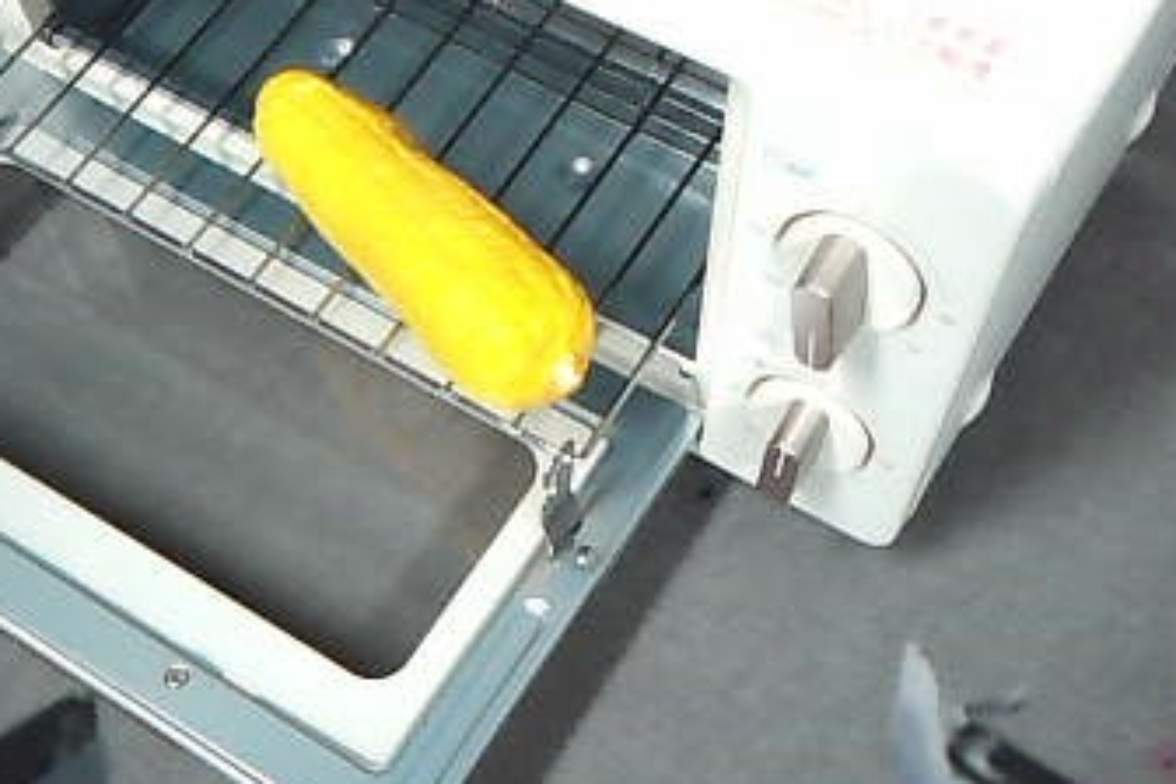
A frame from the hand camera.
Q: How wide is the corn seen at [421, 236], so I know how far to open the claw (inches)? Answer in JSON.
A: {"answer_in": 1.5}
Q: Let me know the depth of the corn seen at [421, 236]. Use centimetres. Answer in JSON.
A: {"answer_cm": 42.6}
